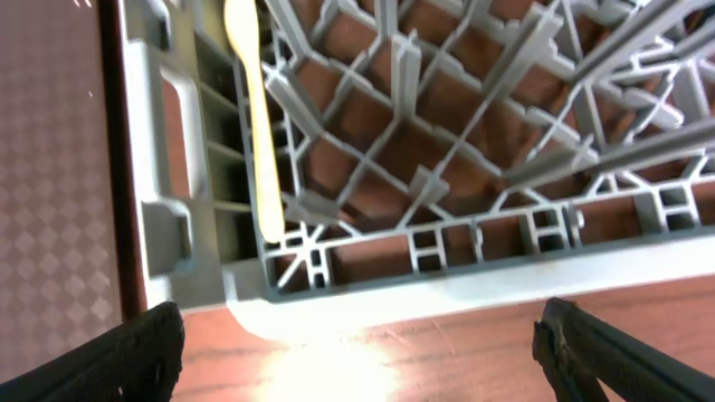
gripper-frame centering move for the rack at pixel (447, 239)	right 5.5 centimetres, down 4.1 centimetres
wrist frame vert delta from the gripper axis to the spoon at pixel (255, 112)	up 3.0 centimetres
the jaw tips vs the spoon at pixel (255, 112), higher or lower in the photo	lower
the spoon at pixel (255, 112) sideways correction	left 5.8 centimetres
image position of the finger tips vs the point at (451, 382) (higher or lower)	higher
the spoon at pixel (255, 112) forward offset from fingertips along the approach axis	13.9 centimetres
